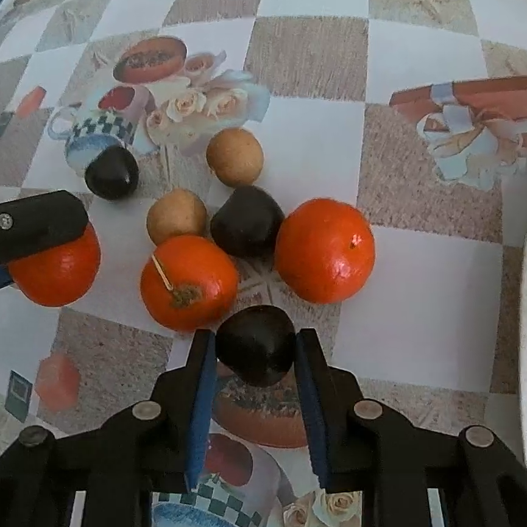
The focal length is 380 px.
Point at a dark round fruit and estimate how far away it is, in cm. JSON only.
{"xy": [112, 173], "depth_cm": 16.5}
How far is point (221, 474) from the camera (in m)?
0.13
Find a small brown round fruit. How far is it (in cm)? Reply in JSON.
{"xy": [180, 212], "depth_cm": 14.7}
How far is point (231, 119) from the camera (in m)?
0.18
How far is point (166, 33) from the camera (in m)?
0.21
